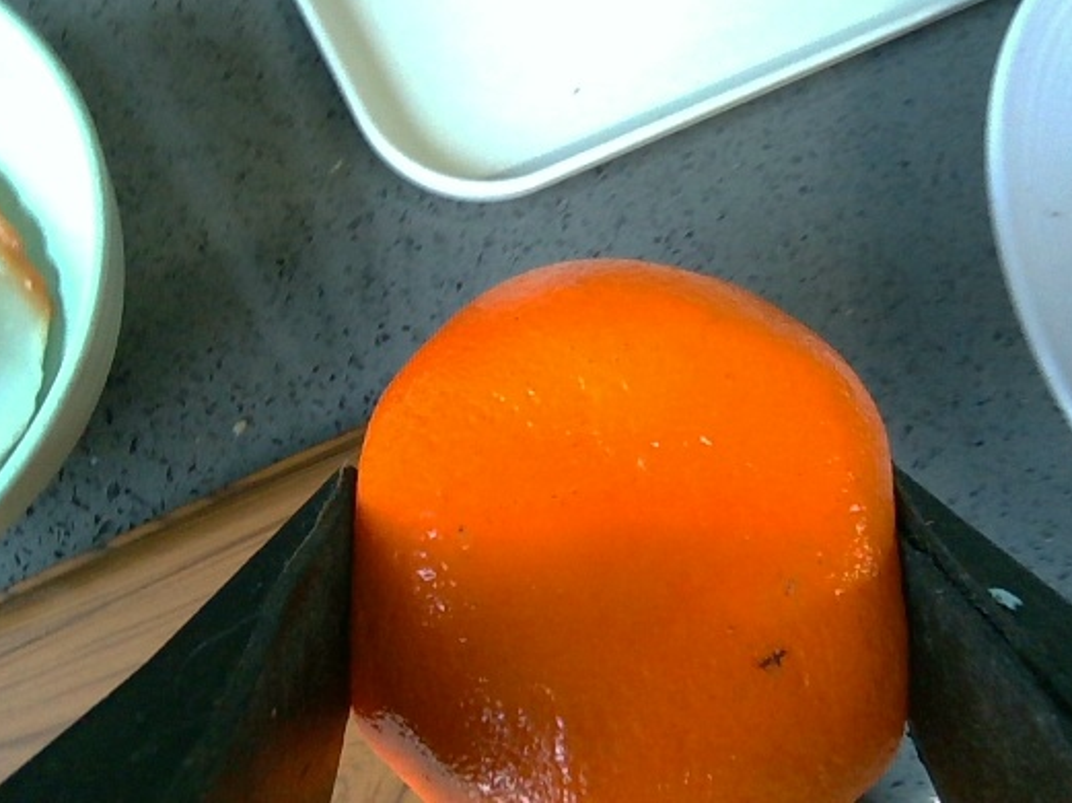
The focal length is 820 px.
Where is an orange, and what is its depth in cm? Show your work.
Pixel: (628, 565)
Edges: (354, 531), (894, 531)
Size in pixels = 894 - 354 = 540 px
Actual size: about 5.8 cm
Distance from the camera = focal length * actual size / size in pixels = 820 * 5.8 / 540 = 8.8 cm
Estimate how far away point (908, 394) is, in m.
0.21
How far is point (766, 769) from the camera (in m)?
0.08
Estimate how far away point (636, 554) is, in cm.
8.4
